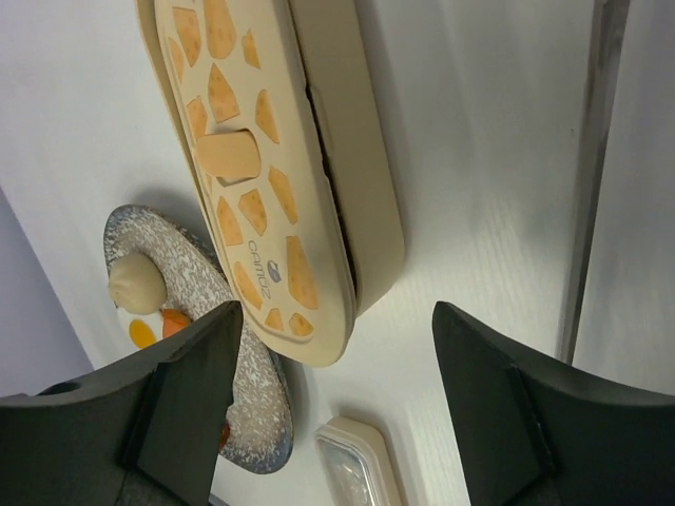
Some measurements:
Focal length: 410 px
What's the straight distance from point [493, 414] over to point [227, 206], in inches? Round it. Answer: About 6 inches.
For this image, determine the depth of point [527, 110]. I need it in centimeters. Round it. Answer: Estimated at 14 centimeters.
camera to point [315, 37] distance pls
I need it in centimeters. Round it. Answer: It's about 15 centimeters away.
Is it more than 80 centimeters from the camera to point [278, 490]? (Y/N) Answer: N
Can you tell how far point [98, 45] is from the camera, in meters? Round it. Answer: Maybe 0.31 meters.
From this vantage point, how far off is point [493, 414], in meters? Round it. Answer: I'd estimate 0.09 meters.
